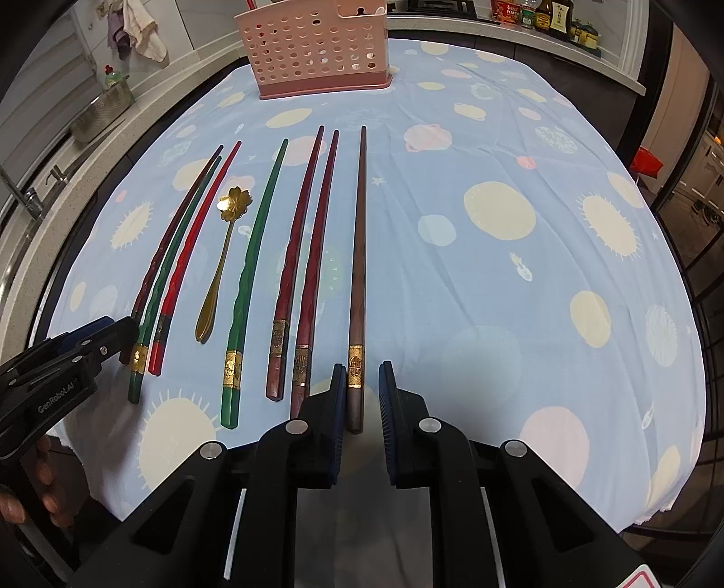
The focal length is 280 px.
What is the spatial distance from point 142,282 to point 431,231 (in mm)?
216

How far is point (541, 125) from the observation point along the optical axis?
0.704ft

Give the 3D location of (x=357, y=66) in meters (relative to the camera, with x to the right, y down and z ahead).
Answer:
(-0.008, -0.288, 0.249)

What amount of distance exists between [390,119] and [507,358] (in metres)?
0.23

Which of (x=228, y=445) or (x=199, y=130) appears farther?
(x=199, y=130)

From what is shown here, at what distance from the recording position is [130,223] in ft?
0.69

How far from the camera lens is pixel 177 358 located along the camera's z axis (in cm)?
13.8

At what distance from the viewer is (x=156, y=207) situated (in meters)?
0.21

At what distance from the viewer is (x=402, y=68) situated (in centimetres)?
30.7

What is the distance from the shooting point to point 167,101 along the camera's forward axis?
348 mm

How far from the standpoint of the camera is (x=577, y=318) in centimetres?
12.4

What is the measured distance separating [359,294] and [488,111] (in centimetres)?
25.7

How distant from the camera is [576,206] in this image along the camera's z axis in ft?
0.53

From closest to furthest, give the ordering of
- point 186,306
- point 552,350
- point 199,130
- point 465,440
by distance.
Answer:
point 465,440 → point 552,350 → point 186,306 → point 199,130

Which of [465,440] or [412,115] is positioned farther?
[412,115]

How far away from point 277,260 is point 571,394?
0.18 m

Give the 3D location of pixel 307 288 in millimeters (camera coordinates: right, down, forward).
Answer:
(-30, -8, 150)

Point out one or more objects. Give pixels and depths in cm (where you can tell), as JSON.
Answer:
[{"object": "bench", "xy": [521, 317], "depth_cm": 12.9}, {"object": "pink plastic basket", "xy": [312, 54]}, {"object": "brown chopstick", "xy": [359, 253], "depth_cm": 15.6}]
